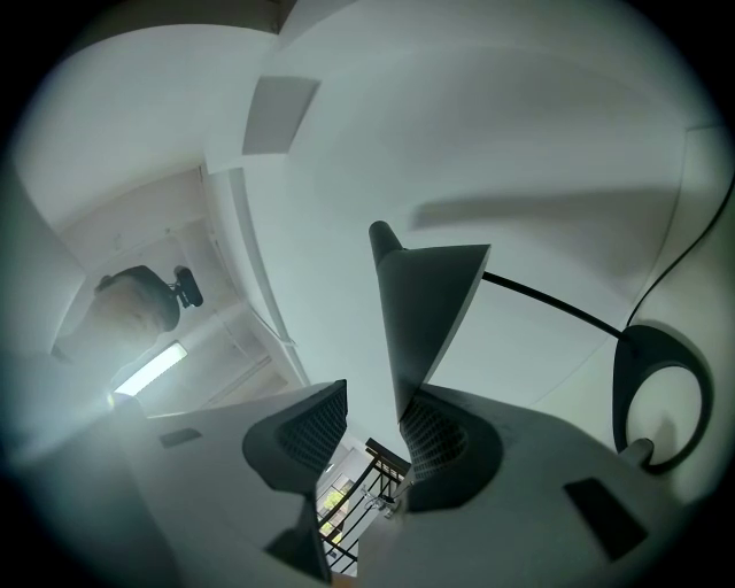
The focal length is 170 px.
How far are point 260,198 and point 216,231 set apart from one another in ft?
3.374

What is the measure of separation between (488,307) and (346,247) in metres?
0.362

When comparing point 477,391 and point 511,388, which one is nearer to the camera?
point 511,388

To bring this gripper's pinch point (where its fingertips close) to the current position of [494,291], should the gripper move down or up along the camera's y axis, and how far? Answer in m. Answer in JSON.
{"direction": "up", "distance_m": 0.063}

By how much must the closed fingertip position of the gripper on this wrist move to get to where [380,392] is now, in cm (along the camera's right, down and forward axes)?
(4.3, 40.5, 66.6)

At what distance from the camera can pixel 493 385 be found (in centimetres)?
36.0

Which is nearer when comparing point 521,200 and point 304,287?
point 521,200

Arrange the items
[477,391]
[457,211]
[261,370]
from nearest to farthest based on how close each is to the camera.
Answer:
[457,211], [477,391], [261,370]

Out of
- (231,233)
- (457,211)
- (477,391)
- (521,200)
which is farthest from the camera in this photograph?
(231,233)

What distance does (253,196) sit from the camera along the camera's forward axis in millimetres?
639

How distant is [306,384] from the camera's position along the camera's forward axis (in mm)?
1799

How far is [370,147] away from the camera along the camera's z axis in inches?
10.83

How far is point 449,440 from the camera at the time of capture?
0.062 metres

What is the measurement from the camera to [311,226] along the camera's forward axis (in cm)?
49.2

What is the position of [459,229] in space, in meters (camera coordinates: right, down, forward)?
(0.147, -0.115, 0.266)

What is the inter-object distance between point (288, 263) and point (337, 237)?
1.202ft

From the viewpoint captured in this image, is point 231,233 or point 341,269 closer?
point 341,269

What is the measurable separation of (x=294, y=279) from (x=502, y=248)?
0.752 metres

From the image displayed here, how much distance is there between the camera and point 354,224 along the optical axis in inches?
15.54

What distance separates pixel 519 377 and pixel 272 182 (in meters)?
0.932

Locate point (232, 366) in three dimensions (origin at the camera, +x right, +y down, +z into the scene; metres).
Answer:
(-2.093, 1.043, 2.062)

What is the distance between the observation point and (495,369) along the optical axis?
1.109 ft

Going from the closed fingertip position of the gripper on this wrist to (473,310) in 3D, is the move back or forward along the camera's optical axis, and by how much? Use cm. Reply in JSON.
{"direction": "forward", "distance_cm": 20.9}

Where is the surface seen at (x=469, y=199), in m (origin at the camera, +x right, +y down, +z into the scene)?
(0.151, -0.154, 0.233)

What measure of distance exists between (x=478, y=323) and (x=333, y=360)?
80.8cm

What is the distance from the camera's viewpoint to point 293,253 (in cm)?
63.3

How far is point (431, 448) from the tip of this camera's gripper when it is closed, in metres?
0.058
